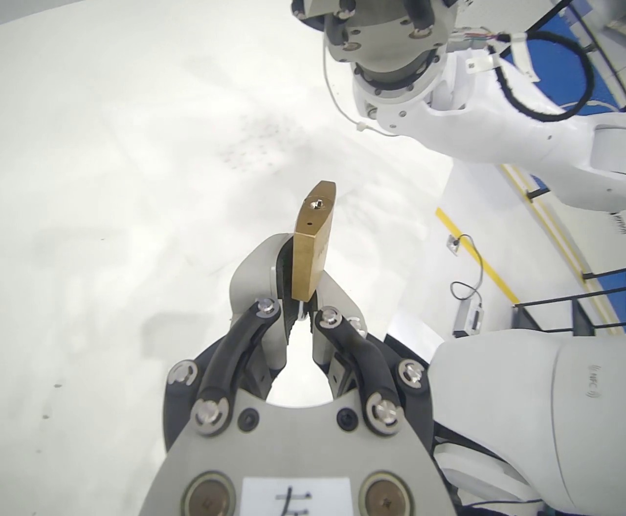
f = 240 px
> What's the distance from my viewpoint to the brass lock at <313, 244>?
Around 89 millimetres.
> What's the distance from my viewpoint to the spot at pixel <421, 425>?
Around 61 millimetres.
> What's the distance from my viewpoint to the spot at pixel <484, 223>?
Around 1927 millimetres.
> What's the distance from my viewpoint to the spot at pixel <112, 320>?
Around 193 millimetres.
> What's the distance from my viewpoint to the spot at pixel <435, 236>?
Around 1555 millimetres.
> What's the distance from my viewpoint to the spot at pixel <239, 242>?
Around 261 millimetres.
